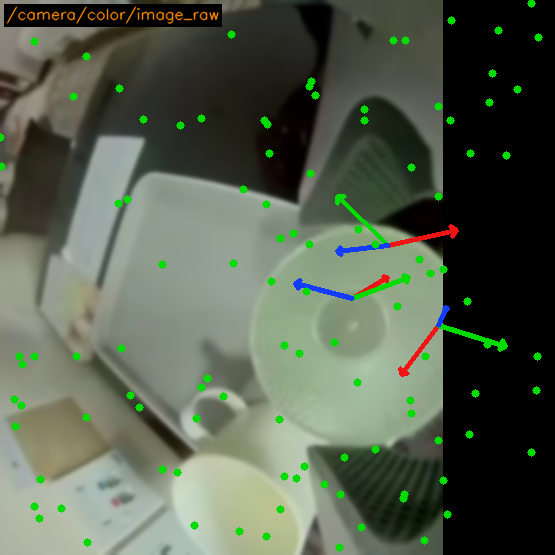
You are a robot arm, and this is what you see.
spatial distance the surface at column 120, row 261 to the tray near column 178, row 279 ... 0.088 m
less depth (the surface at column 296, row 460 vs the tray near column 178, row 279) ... the surface at column 296, row 460
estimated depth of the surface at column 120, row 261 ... 0.286 m
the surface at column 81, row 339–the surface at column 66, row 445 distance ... 0.163 m
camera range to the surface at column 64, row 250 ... 0.386 m
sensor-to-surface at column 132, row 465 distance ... 0.215 m
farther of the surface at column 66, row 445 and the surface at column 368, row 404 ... the surface at column 66, row 445
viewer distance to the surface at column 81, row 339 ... 0.326 m
